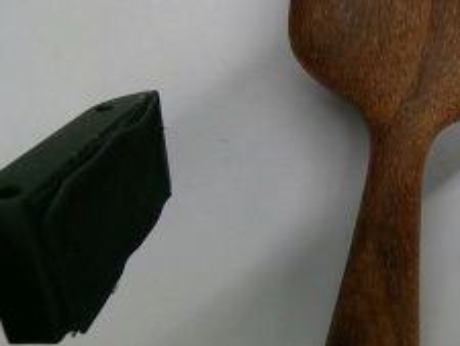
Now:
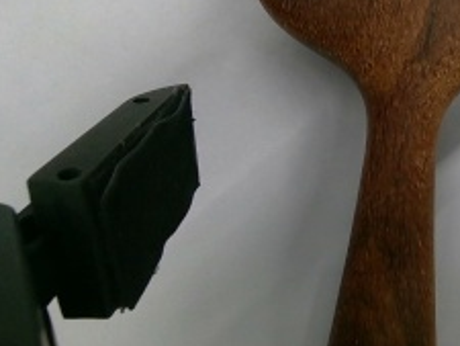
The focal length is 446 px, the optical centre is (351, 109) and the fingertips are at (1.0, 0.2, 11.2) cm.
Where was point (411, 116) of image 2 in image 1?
[404, 143]
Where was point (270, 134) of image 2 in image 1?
[289, 164]
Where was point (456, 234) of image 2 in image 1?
[441, 260]
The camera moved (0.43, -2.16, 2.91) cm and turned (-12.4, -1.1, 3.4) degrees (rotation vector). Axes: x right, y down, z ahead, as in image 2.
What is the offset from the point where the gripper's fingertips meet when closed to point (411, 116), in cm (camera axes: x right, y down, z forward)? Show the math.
Match in image 1: (404, 143)
Lens distortion: small
With the camera's turn undone = (404, 143) rotated by (12.4, 1.1, -3.4) degrees = (412, 42)
Shift in y = 42 - 116 = -74 px
Pixels from centre = 42 - 109 = -67 px
Depth = (focal length · move down - pixels from centre · move ahead) / shift = (446 · (-2.16) - (-67) · 2.91) / (-74) = (-963.36 - (-194.97)) / (-74) = -768.39 / (-74) = 10.4 cm
Right of the camera = (x - centre x) · depth / focal length = (411 - 351) · 10.4 / 446 = 1.4 cm
Down from the camera = (y - centre y) · depth / focal length = (116 - 109) · 10.4 / 446 = 0.2 cm
From the fingertips = (right, down, depth) - fingertips = (1.4, 0.2, 10.4) - (1.0, 0.2, 11.2) = (0.4, 0.0, -0.8) cm
Is that point where the fingertips would close? yes
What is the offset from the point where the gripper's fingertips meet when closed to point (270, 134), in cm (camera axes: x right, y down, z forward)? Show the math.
Match in image 1: (289, 164)
Lens distortion: small
With the camera's turn undone = (289, 164) rotated by (12.4, 1.1, -3.4) degrees = (298, 70)
Shift in y = 70 - 134 = -64 px
Pixels from centre = 70 - 109 = -39 px
Depth = (focal length · move down - pixels from centre · move ahead) / shift = (446 · (-2.16) - (-39) · 2.91) / (-64) = (-963.36 - (-113.49)) / (-64) = -849.87 / (-64) = 13.3 cm
Right of the camera = (x - centre x) · depth / focal length = (270 - 351) · 13.3 / 446 = -2.4 cm
Down from the camera = (y - centre y) · depth / focal length = (134 - 109) · 13.3 / 446 = 0.7 cm
From the fingertips = (right, down, depth) - fingertips = (-2.4, 0.7, 13.3) - (1.0, 0.2, 11.2) = (-3.4, 0.5, 2.1) cm
Is that point where the fingertips would close? no
